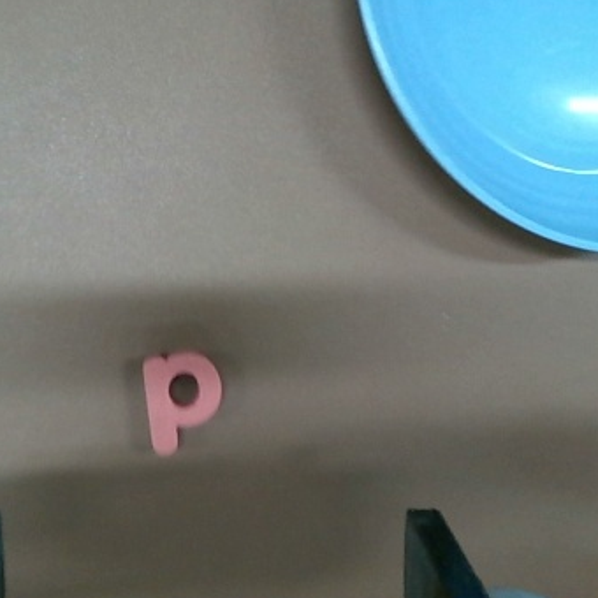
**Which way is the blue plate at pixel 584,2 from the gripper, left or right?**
right

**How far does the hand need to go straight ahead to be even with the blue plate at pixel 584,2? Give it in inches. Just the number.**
3.9

